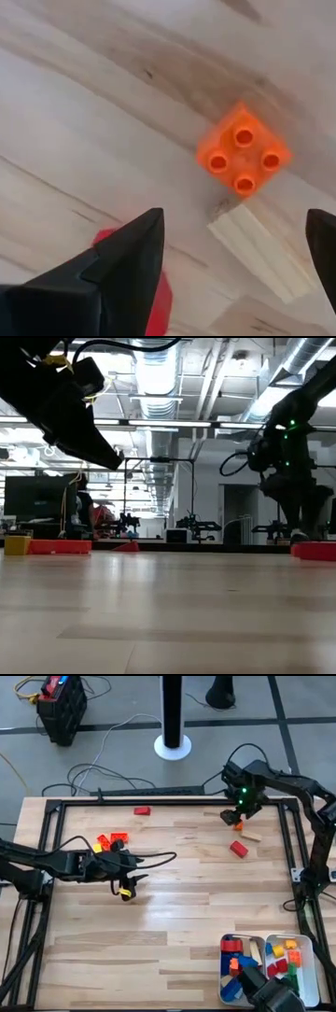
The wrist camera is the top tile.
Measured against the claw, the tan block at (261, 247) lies right.
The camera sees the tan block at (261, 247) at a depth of 6.5 in.
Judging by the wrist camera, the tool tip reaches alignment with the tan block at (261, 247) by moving down.
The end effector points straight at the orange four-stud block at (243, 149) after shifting 0.1 in to the right and 0.7 in up.
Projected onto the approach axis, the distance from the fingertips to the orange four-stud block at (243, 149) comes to 1.2 in.
